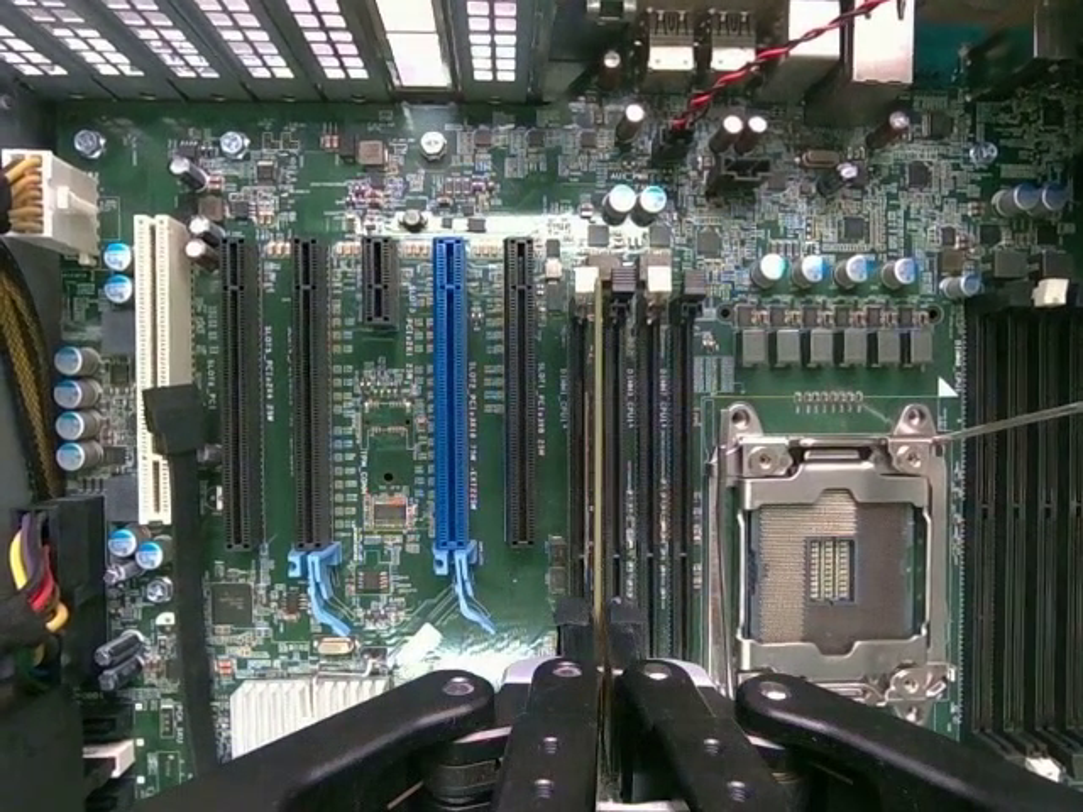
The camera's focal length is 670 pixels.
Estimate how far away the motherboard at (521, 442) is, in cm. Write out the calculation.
Real span: about 26.2 cm
Edge pixels: (62, 449), (938, 437)
Apparent span = sqrt((938 - 62)^2 + (449 - 437)^2) = 876 px
Distance = focal length * real span / apparent span = 670 * 26.2 / 876 = 20.0 cm
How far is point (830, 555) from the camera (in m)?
0.205
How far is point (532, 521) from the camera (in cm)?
19.9
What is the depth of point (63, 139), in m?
0.195
